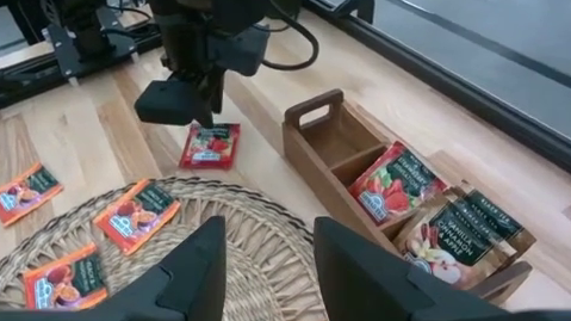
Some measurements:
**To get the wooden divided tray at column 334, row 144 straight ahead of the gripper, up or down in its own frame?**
down

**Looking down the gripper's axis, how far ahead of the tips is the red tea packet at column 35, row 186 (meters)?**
approx. 0.336 metres

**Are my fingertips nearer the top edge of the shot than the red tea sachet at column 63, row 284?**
yes

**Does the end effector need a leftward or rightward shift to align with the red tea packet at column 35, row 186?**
left

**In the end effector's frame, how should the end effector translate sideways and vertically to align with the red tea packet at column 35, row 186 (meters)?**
left 0.254 metres and down 0.137 metres

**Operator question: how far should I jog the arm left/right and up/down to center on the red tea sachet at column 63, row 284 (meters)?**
left 0.173 metres and down 0.181 metres

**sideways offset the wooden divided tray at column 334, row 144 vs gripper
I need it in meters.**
right 0.103 metres

